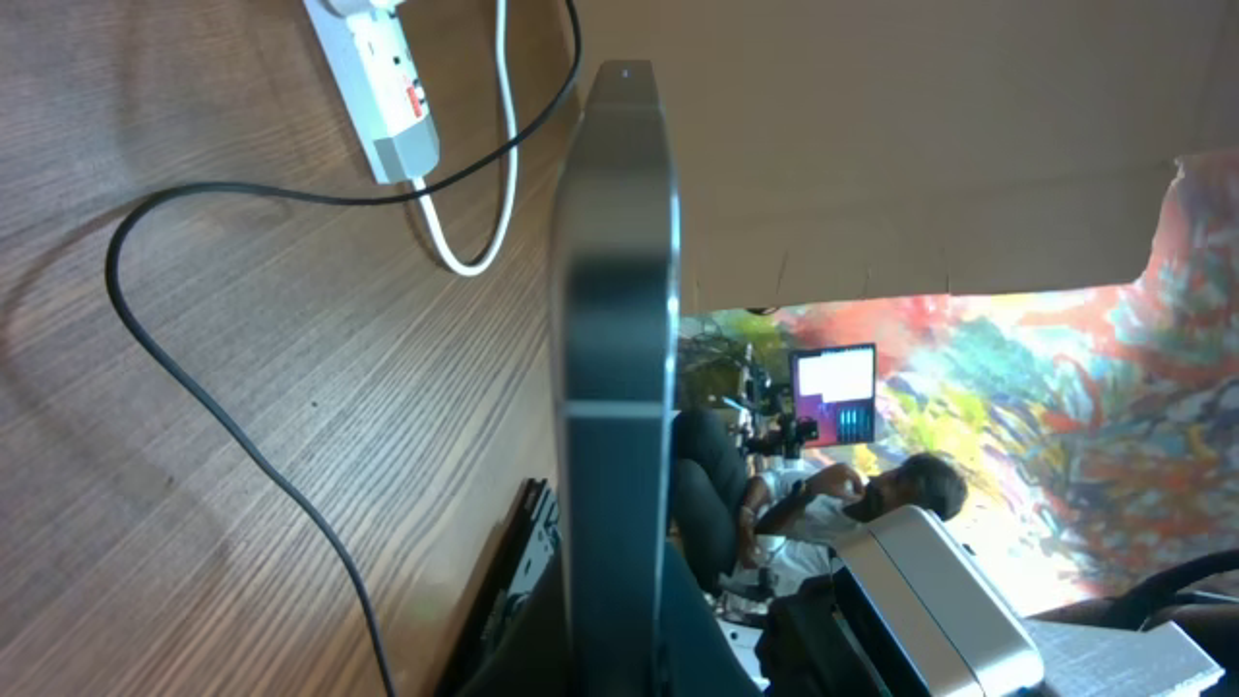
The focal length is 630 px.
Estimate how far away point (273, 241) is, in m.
0.332
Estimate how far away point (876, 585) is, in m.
0.139
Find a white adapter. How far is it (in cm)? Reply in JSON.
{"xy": [368, 59], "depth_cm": 37.4}
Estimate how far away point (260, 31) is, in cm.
32.7
